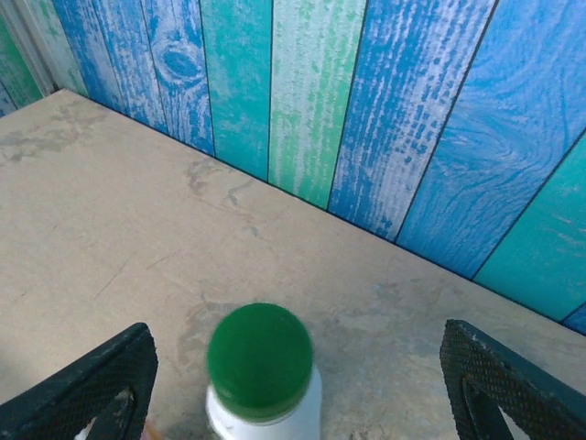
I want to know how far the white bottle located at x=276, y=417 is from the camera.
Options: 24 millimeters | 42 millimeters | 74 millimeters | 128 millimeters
128 millimeters
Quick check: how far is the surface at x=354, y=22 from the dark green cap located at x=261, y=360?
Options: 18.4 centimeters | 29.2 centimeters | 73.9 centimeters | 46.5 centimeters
29.2 centimeters
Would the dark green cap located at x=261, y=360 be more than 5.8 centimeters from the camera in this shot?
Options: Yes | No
Yes
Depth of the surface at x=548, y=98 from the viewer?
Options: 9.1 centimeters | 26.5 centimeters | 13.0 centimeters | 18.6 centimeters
26.5 centimeters
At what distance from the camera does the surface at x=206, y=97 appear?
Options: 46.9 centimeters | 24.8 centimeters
46.9 centimeters
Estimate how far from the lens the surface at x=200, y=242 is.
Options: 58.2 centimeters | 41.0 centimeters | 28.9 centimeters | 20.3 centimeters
41.0 centimeters
